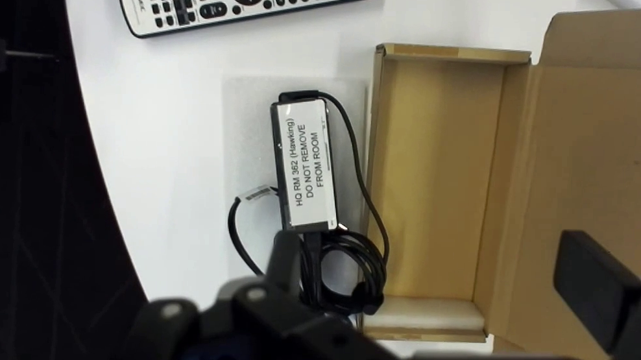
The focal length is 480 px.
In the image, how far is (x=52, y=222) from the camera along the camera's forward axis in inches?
47.77

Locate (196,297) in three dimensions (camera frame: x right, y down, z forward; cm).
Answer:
(-11.9, 11.4, 46.2)

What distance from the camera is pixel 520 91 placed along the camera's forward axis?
0.39 m

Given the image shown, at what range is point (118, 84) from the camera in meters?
0.41

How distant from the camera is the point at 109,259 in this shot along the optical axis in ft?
4.14

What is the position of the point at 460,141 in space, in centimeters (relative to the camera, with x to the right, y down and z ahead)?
(12.8, -3.5, 43.3)

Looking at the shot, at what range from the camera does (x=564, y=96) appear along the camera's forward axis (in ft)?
1.19

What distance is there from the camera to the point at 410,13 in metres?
0.41

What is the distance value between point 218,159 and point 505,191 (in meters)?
0.26

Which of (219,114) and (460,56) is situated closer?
(460,56)

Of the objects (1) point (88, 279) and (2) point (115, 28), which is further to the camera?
(1) point (88, 279)

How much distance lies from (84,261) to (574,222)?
1.21 metres

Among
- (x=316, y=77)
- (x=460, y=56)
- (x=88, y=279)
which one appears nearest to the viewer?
(x=460, y=56)

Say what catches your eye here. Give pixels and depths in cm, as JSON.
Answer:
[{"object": "pale sheet", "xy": [248, 130], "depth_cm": 42.5}, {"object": "tabletop", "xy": [165, 154], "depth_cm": 42.7}, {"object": "cardboard box", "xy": [436, 179], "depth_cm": 44.1}]

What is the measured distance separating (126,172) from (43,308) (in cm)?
104.4

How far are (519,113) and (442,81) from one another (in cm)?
7.2

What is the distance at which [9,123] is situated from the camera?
115.3 centimetres

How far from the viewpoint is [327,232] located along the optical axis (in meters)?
0.41
